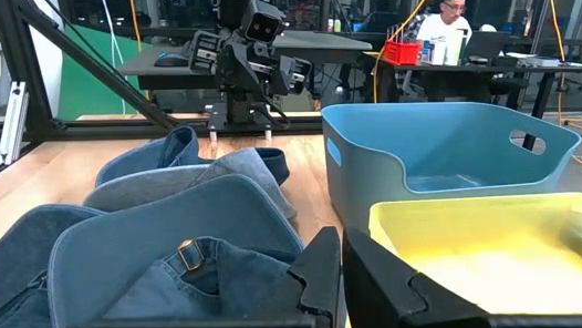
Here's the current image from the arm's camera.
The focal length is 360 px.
To drag the hat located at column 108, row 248 away from the centre of the photo, which way should it be pulled, left or right? -> Left.
Should someone behind the camera, looking the same way, grab the hat with their left or right hand if they want to reach across their body? -> Right.
